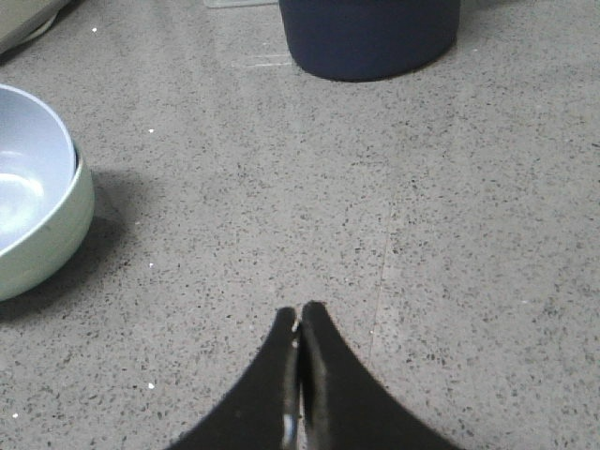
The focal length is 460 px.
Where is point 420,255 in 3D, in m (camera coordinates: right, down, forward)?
(0.070, 0.023, 0.261)

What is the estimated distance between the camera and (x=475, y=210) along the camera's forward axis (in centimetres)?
27.5

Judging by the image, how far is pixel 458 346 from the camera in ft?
0.729

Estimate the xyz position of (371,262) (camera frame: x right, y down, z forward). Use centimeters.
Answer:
(4.3, 2.7, 26.5)

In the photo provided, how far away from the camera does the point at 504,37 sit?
394mm

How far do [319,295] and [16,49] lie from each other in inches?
21.41

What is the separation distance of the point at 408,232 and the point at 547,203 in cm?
8.0

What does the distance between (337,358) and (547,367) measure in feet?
0.545

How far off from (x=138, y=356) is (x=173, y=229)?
0.091 meters

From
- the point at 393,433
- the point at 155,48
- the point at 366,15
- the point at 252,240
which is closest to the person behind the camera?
the point at 393,433

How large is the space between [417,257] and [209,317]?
0.400ft

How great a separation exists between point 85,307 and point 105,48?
0.363 meters

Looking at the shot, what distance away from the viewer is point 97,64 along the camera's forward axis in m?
0.507

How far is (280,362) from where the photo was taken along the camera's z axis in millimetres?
85

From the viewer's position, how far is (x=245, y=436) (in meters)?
0.063

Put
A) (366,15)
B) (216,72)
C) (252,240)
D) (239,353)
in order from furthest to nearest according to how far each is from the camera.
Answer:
(216,72) → (366,15) → (252,240) → (239,353)

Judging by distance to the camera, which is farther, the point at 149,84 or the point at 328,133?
the point at 149,84

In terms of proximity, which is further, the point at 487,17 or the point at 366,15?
the point at 487,17

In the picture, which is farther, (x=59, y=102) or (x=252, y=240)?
(x=59, y=102)

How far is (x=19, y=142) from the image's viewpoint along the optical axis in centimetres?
33.0

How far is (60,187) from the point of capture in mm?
322

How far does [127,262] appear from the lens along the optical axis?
0.300 meters

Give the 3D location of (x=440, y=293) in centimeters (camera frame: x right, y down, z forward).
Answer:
(7.5, 4.2, 24.3)
